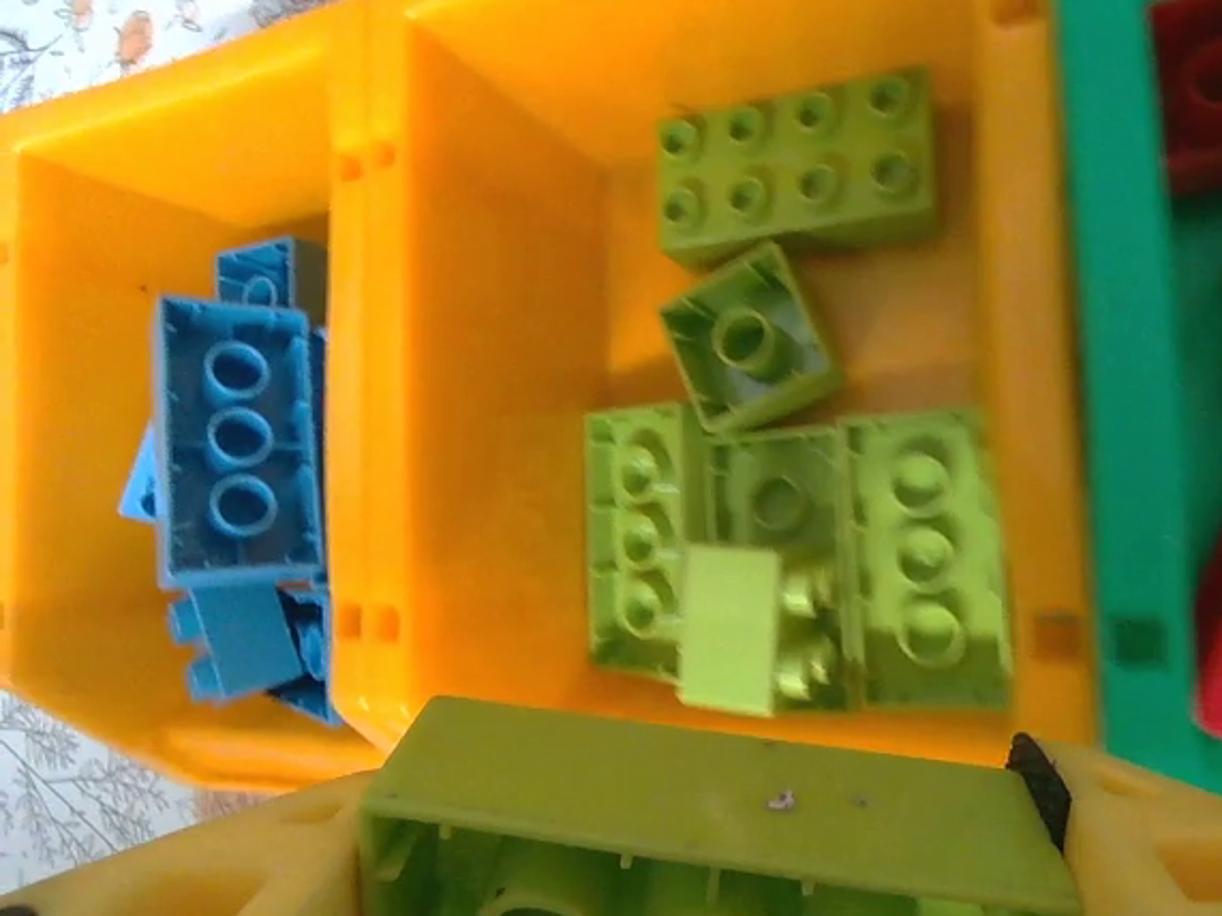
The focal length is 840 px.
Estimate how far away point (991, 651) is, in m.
0.17
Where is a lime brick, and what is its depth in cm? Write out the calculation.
Position in the image: (718, 865)
Edge pixels: (360, 848), (1058, 848)
Apparent size = 1058 - 360 = 698 px
Actual size: about 5.8 cm
Distance from the camera = focal length * actual size / apparent size = 840 * 5.8 / 698 = 7.0 cm
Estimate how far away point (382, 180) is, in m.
0.16
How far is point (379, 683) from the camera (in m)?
0.15
